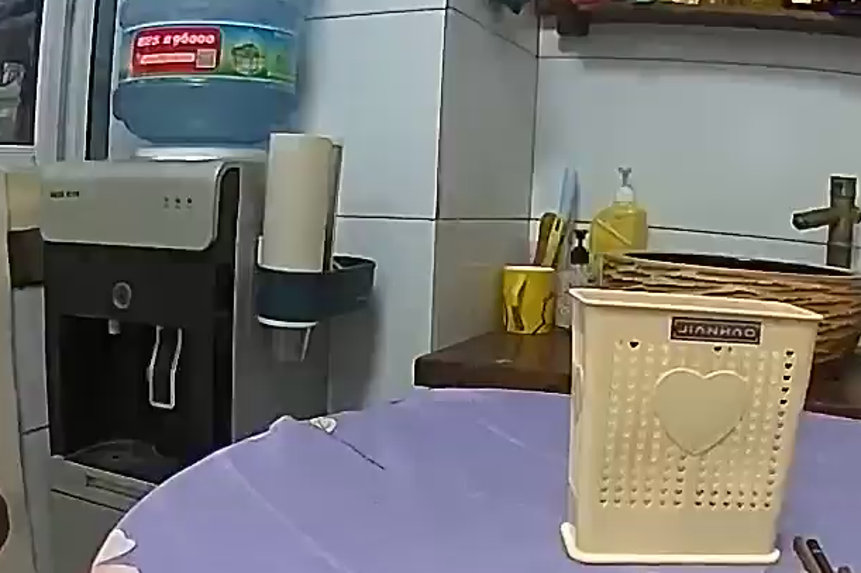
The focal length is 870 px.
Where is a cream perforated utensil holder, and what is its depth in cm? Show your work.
Pixel: (685, 390)
Endpoints: (571, 425), (795, 434)
Span in the image = √((795 - 571)² + (434 - 425)²) = 224 px
True span ≈ 13.6 cm
Depth = focal length × true span / span in the image = 870 × 13.6 / 224 = 52.8 cm
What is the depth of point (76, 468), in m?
1.108
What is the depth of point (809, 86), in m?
1.337
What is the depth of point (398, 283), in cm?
121.7
